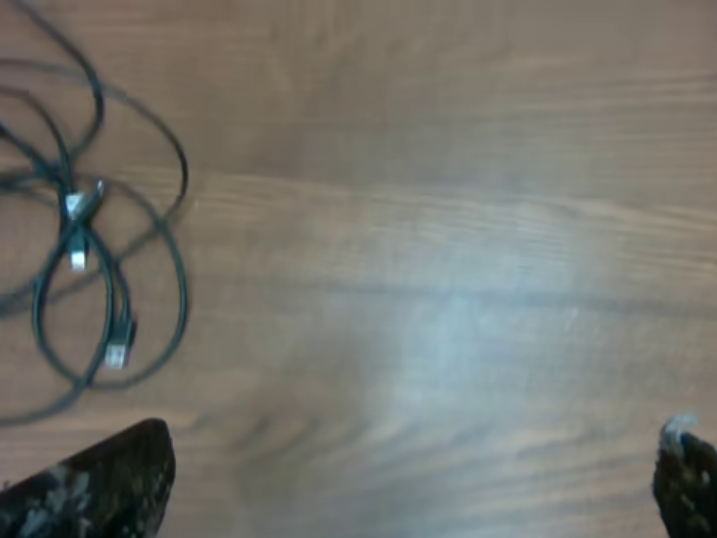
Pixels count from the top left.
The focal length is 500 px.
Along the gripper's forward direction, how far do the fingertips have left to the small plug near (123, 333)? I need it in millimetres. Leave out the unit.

196

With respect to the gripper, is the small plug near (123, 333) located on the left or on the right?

left

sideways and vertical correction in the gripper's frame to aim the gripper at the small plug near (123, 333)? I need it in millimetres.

left 191, down 100

